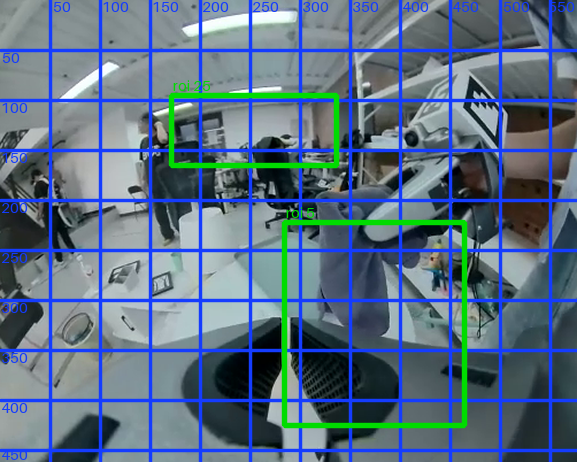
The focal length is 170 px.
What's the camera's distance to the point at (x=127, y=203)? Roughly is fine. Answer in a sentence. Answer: The point at (x=127, y=203) has a depth from the camera of 3.4 m.
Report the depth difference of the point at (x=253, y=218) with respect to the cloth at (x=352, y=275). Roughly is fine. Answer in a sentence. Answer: The camera's distance to the point at (x=253, y=218) is greater than its distance to the cloth at (x=352, y=275) by 2.6 m.
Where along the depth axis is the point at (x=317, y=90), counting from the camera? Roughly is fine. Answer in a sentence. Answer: From the viewpoint of this photo, the point at (x=317, y=90) is 4.0 m away.
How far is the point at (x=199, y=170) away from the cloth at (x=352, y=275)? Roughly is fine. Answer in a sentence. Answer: Between the point at (x=199, y=170) and the cloth at (x=352, y=275), the distance is 1.5 m.
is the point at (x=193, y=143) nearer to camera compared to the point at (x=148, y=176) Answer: yes
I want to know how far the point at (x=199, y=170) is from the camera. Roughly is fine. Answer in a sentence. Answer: Measured from the camera, the point at (x=199, y=170) is 1.3 m away.
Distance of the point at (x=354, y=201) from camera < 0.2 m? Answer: yes
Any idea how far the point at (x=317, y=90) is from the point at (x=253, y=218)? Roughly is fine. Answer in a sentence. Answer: Measured point to point, the point at (x=317, y=90) and the point at (x=253, y=218) are 4.2 m apart.
